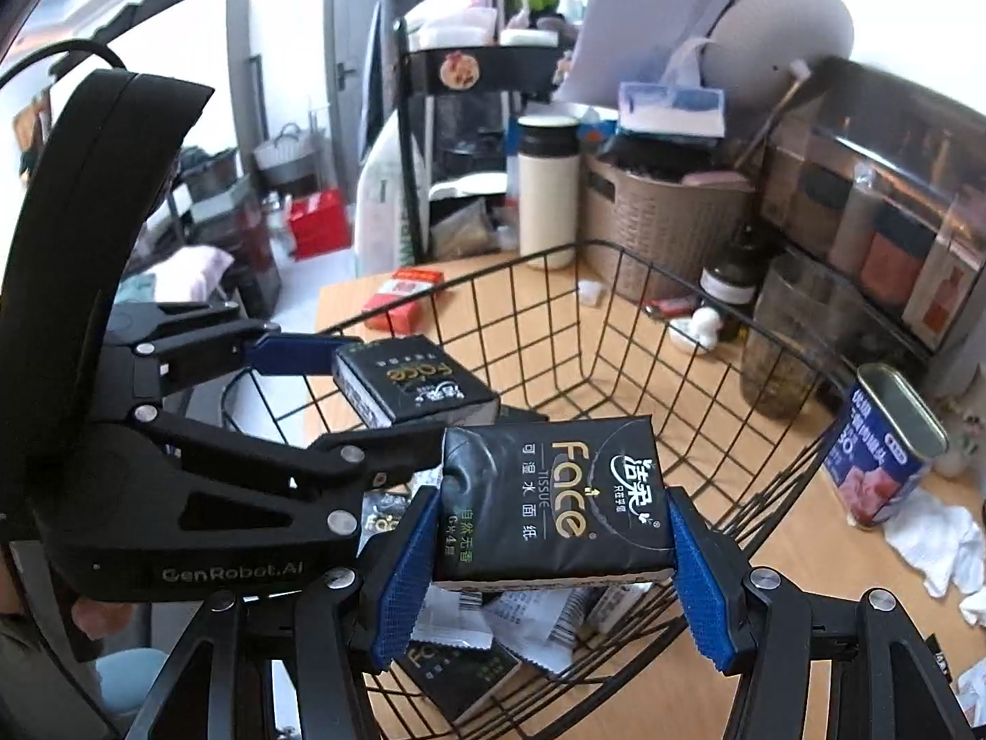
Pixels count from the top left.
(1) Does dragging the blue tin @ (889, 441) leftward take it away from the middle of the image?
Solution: no
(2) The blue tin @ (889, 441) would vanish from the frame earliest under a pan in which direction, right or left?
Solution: left
